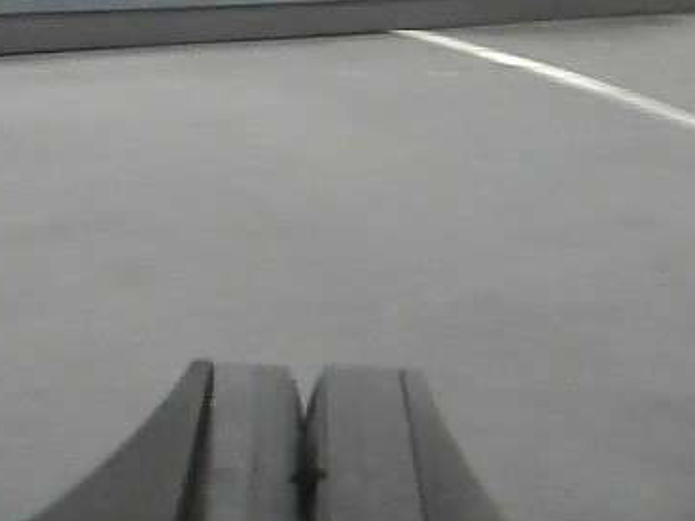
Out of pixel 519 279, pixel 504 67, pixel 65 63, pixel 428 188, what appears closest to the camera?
pixel 519 279

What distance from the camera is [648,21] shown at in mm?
1308

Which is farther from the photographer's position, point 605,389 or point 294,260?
point 294,260

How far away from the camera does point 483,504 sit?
10.1 centimetres

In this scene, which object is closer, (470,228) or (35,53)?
(470,228)

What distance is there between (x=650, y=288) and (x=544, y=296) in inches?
2.33

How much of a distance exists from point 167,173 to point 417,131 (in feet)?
0.732

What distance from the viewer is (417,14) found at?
1128mm

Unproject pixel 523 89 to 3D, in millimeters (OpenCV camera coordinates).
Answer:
(166, -162, 898)

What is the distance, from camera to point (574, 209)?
0.611m

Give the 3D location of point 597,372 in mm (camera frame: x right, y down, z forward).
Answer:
(108, 48, 419)

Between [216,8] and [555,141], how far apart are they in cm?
41.6

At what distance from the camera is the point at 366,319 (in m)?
0.453

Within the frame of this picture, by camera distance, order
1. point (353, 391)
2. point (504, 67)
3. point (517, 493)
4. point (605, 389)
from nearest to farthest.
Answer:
point (353, 391), point (517, 493), point (605, 389), point (504, 67)

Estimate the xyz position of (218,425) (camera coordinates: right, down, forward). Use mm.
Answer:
(-15, 19, 111)

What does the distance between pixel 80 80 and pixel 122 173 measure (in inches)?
9.65

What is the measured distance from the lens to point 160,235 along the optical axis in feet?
1.721

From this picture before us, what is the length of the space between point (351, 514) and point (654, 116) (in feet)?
2.634

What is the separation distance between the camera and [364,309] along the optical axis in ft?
1.515

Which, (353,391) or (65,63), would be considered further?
(65,63)

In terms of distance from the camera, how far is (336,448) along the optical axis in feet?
0.343

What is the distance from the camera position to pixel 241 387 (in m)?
0.120

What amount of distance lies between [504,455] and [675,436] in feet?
0.229
